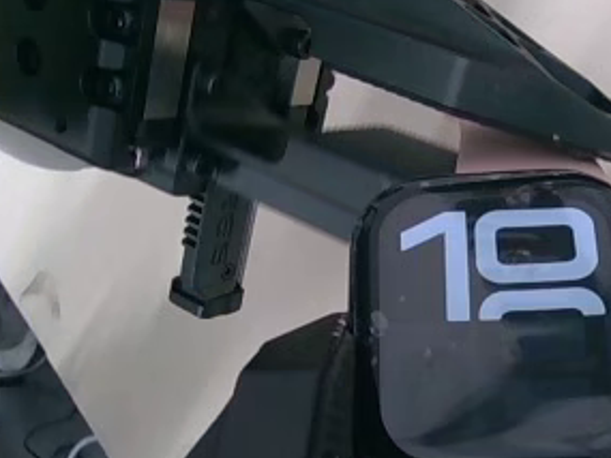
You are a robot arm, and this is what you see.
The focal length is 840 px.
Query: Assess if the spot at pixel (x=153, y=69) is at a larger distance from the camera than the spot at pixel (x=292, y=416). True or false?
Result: true
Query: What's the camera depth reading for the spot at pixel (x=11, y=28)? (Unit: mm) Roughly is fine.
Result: 132
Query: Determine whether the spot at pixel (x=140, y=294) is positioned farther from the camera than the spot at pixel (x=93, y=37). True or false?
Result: true
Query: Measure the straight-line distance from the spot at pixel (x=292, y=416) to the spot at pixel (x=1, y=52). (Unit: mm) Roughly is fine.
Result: 86
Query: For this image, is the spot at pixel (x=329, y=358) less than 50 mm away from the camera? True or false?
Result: false
